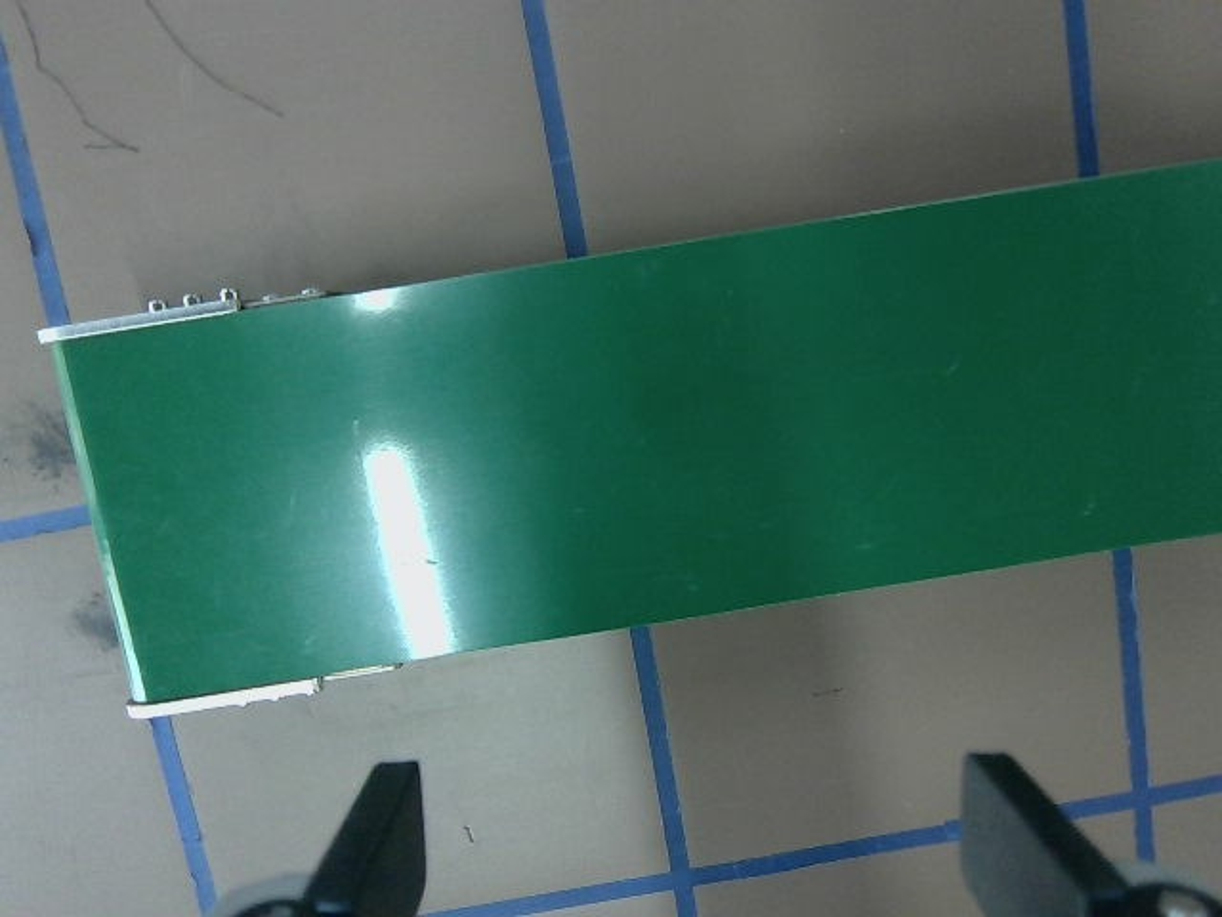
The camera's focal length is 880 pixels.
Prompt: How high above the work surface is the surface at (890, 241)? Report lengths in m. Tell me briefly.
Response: Its height is 0.067 m.

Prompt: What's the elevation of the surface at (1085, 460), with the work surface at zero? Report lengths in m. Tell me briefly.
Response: It's 0.067 m up.

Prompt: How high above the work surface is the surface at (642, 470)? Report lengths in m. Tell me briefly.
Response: It's 0.068 m up.

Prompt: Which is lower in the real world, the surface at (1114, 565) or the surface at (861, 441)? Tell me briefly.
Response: The surface at (1114, 565) is lower.

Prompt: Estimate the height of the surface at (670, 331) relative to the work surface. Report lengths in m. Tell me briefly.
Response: It's 0.067 m up.

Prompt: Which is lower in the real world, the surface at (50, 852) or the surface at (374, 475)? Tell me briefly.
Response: The surface at (50, 852) is lower.

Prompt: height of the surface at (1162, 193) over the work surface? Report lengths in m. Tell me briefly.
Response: Its height is 0.066 m.

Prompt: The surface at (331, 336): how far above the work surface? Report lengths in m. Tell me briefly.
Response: Its height is 0.069 m.

